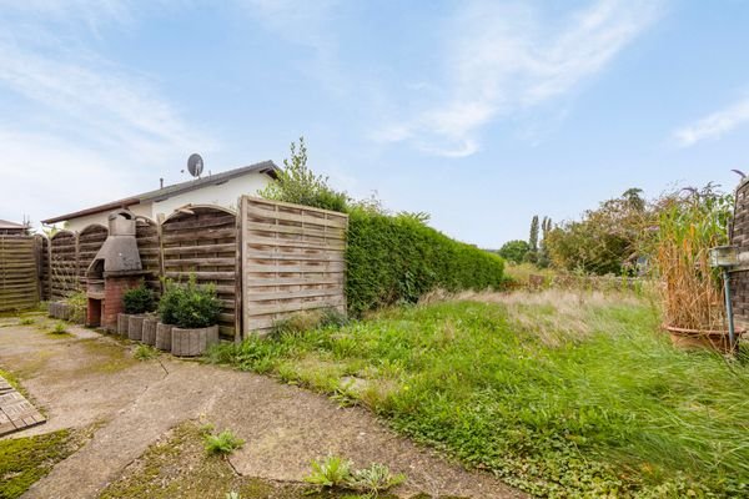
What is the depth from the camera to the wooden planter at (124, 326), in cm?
557.8
